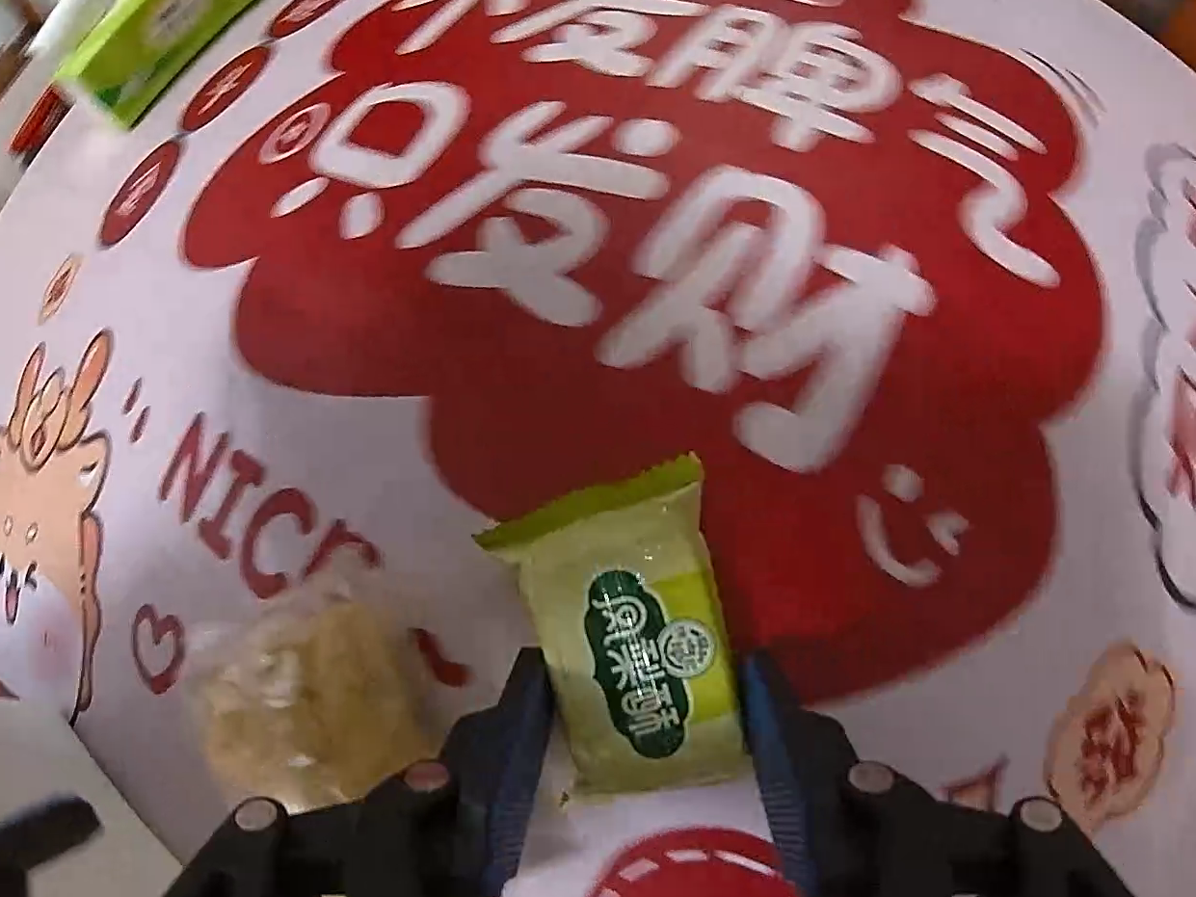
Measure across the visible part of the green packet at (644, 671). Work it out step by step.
Actual span ≈ 5.8 cm
Opposite edges: (584, 488), (682, 785)
Apparent span = √((682 − 584)² + (785 − 488)²) = 313 px
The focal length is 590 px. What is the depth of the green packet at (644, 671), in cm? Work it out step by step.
Depth = focal length × actual span ÷ apparent span = 590 × 5.8 ÷ 313 = 10.9 cm
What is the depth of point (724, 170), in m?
0.15
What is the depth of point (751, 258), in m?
0.14
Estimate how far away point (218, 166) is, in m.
0.17
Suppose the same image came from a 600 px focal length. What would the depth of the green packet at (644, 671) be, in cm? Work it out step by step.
Depth = focal length × actual span ÷ apparent span = 600 × 5.8 ÷ 313 = 11.1 cm
